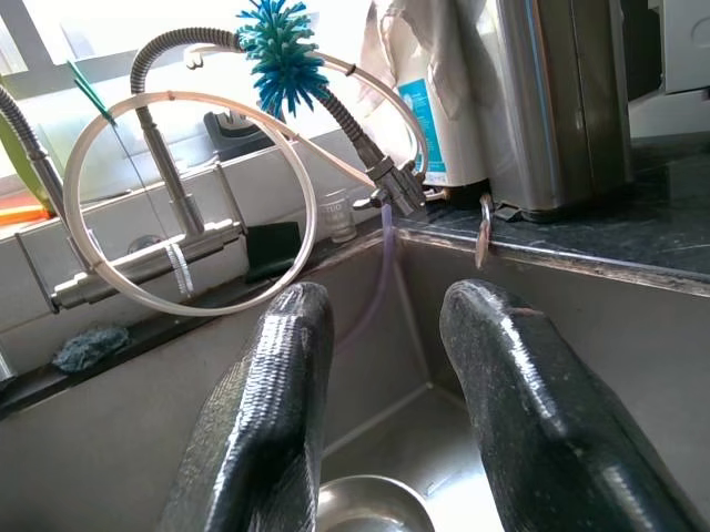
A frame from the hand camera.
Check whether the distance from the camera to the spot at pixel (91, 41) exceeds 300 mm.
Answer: Yes.
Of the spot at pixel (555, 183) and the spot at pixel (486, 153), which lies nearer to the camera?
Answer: The spot at pixel (555, 183).
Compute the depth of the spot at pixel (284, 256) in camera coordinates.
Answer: 518 mm.
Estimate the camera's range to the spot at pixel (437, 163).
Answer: 510 mm.
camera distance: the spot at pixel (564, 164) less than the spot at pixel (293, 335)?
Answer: No.
